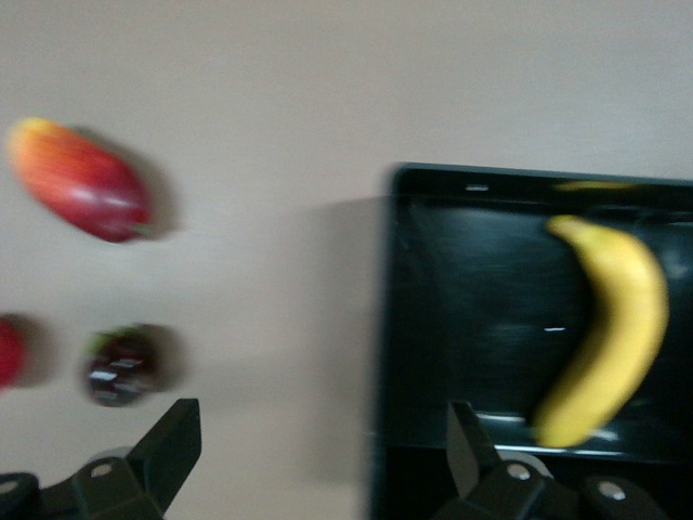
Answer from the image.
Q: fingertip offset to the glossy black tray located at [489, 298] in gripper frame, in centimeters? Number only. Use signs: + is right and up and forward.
[13.0, 1.6, 19.7]
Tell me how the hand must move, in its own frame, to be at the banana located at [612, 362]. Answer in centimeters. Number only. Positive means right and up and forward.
[21.1, -2.6, 15.4]
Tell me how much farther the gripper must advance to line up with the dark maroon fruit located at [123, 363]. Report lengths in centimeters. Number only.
16.0
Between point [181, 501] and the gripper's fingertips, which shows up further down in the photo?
point [181, 501]
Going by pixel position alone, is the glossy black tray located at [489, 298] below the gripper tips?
no
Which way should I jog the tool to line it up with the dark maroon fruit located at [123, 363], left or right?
left
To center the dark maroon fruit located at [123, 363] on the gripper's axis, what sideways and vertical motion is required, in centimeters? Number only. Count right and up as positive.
[-16.7, -2.9]
